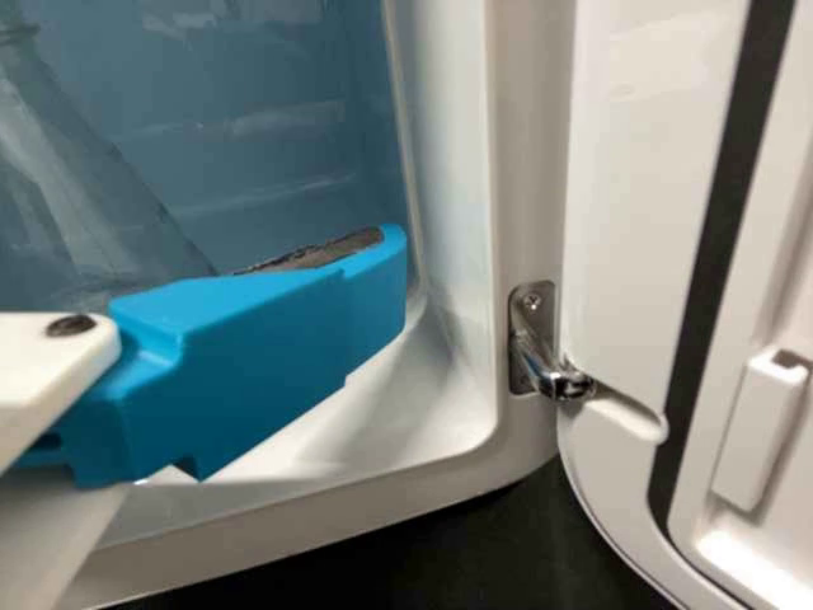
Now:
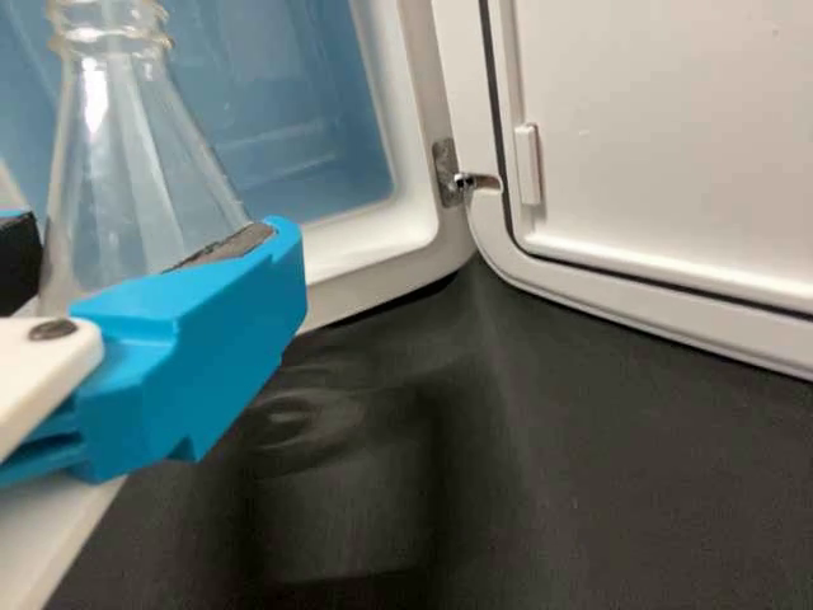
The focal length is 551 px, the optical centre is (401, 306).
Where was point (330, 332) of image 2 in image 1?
[275, 583]
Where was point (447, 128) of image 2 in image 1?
[550, 268]
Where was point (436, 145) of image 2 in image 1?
[518, 291]
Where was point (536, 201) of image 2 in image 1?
[752, 505]
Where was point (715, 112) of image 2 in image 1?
out of view
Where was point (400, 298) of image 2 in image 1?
[409, 521]
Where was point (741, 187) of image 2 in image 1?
out of view
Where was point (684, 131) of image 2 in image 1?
out of view
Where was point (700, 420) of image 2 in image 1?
out of view
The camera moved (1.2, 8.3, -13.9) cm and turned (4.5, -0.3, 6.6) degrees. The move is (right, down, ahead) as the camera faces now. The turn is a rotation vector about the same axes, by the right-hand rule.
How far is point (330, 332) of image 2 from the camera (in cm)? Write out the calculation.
In image 1: (275, 583)
Lens distortion: small
Corrected for the turn = (275, 583) rotated by (-4.5, 0.3, -6.6) degrees = (309, 652)
Parallax in y = 652 - 332 = 320 px
Pixels from centre = 652 - 306 = 346 px
Depth = (focal length * move down - pixels from centre * move ahead) / parallax = (551 * 8.3 - 346 * (-13.9)) / 320 = (4573.3 - (-4809.4)) / 320 = 9382.7 / 320 = 29.3 cm
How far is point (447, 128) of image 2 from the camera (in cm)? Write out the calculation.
In image 1: (550, 268)
Lens distortion: small
Corrected for the turn = (550, 268) rotated by (-4.5, 0.3, -6.6) degrees = (550, 294)
Parallax in y = 294 - 128 = 166 px
Pixels from centre = 294 - 306 = -12 px
Depth = (focal length * move down - pixels from centre * move ahead) / parallax = (551 * 8.3 - (-12) * (-13.9)) / 166 = (4573.3 - 166.8) / 166 = 4406.5 / 166 = 26.5 cm
